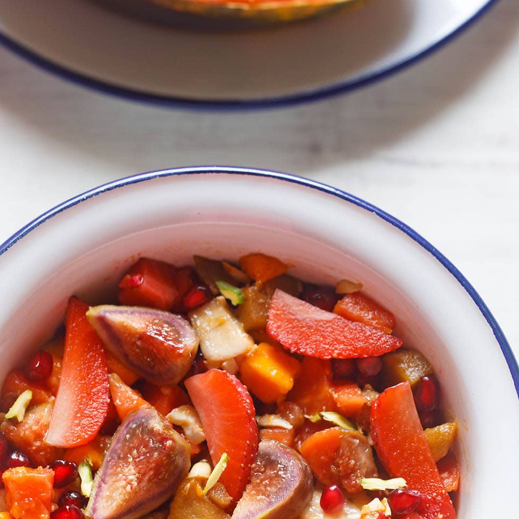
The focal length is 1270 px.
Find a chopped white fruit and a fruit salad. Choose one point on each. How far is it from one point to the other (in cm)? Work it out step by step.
Chopped white fruit: at (219, 332), depth: about 36.8 cm
Fruit salad: at (222, 483), depth: about 36.3 cm
Gap across the image: about 4.4 cm
Depth gap = 36.8 - 36.3 = 0.5 cm
Total distance = sqrt(gap across the image^2 + depth gap^2) = sqrt(4.4^2 + 0.5^2) = 4.4 cm
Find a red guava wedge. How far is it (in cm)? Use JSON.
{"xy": [414, 470], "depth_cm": 35.9}
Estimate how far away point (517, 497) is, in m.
0.341
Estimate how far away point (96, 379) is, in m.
0.364
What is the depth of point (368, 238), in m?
0.350
